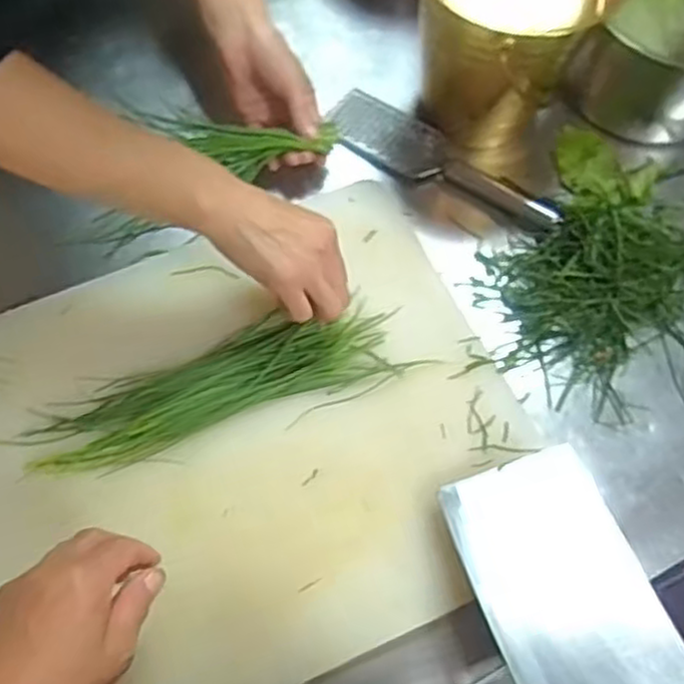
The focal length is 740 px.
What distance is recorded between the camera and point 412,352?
21.56 inches

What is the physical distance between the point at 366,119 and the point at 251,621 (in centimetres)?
43.0

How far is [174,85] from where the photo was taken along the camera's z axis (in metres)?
0.678

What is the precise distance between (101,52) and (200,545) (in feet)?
1.562

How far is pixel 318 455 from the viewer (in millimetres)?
510

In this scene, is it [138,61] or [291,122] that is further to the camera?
[138,61]

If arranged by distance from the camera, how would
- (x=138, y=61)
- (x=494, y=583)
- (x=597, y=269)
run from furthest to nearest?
(x=138, y=61) > (x=597, y=269) > (x=494, y=583)

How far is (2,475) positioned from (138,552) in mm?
169

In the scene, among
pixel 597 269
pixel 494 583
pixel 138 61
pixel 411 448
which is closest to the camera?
pixel 494 583

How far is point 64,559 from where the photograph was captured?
1.168 feet

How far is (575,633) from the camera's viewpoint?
430 mm

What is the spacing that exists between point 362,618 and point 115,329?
278 mm

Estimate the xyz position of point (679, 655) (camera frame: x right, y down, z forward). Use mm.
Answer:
(189, 178, 417)

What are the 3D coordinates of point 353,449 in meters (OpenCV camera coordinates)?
(0.007, 0.076, 0.511)

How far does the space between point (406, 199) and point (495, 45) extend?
0.146 meters

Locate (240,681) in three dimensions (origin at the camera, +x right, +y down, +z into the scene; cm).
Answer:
(-6.2, 20.8, 43.0)

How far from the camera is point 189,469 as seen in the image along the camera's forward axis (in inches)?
19.54

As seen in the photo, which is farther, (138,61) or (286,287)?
(138,61)

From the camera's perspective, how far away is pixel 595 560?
1.480 ft

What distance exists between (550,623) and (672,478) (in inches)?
6.27

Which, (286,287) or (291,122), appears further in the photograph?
(291,122)

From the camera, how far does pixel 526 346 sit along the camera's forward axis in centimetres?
57.0

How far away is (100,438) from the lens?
1.660 feet
